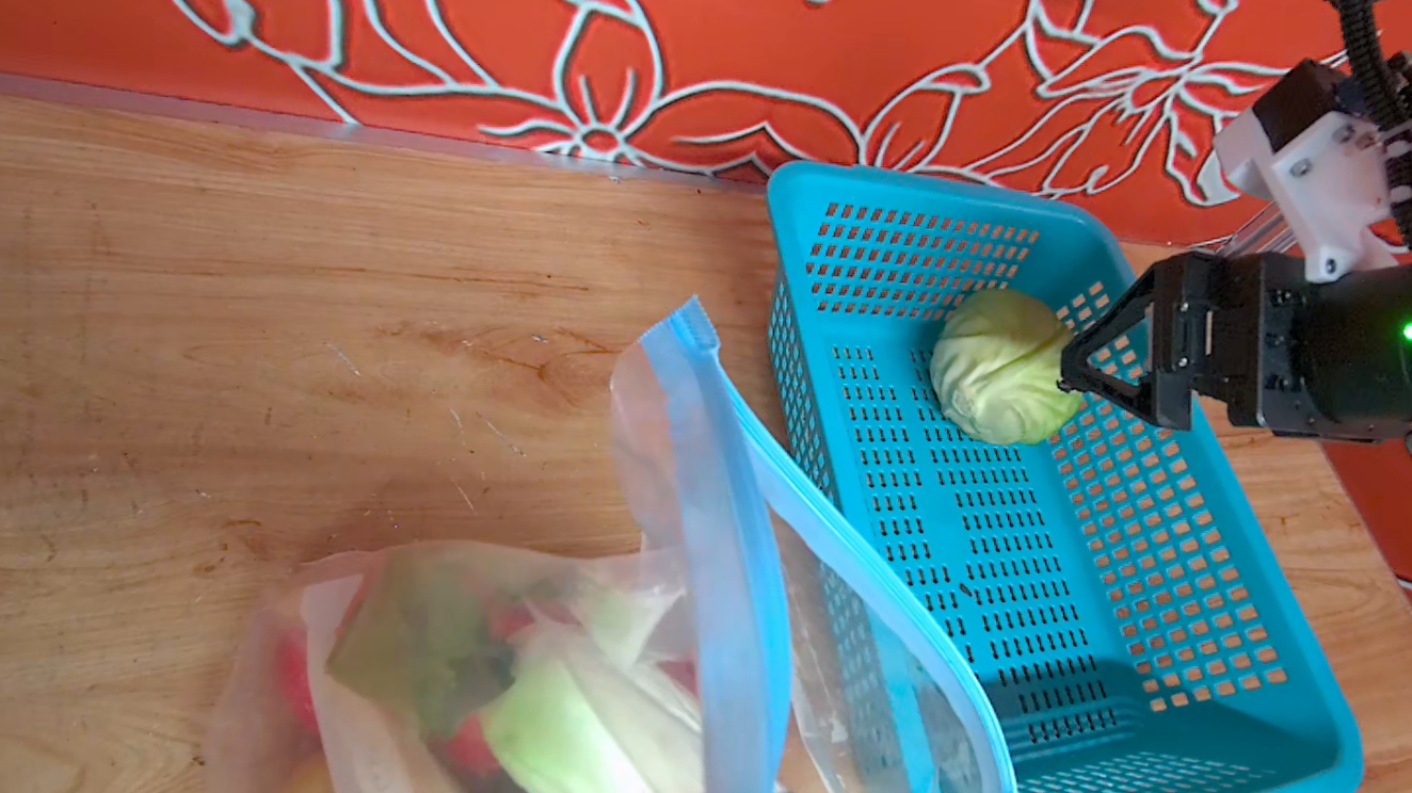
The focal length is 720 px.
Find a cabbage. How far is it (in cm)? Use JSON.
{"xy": [994, 374], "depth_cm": 44.5}
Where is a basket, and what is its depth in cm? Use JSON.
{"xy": [1087, 561], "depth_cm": 47.9}
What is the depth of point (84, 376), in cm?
33.4
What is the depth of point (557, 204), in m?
0.480
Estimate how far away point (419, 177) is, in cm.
45.1
